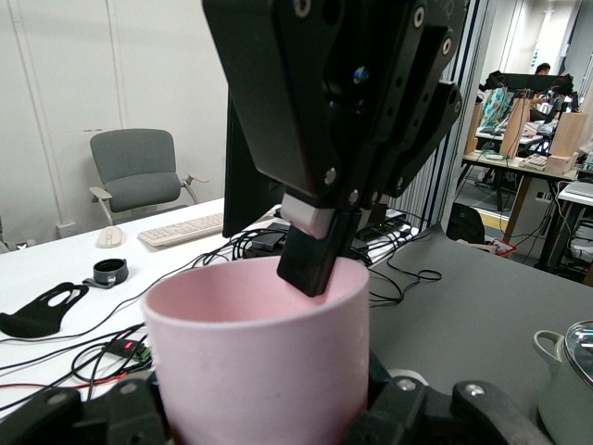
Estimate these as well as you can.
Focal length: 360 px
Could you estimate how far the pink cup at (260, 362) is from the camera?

Its depth is about 0.3 ft.

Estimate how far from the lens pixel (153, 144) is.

Pixel (153, 144) sits about 6.8 ft away.

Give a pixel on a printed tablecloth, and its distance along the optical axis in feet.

I don't see a printed tablecloth.

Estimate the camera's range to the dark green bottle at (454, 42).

I'd need a view that shows the dark green bottle, and this one doesn't.

